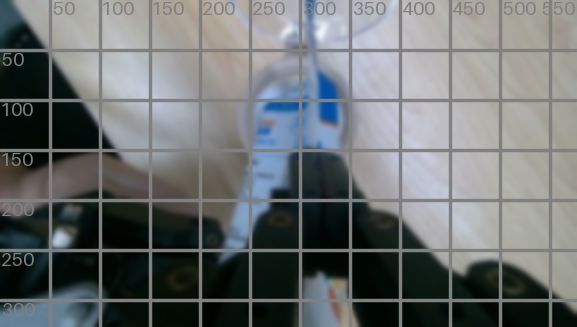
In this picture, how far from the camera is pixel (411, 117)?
Around 11.4 in.
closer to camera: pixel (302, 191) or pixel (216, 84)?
Pixel (302, 191).
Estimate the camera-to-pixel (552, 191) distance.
Around 11.9 in.
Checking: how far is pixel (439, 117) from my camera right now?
Around 11.5 in.
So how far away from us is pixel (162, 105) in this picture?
Around 10.9 in.
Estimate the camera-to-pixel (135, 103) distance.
Around 10.9 in.
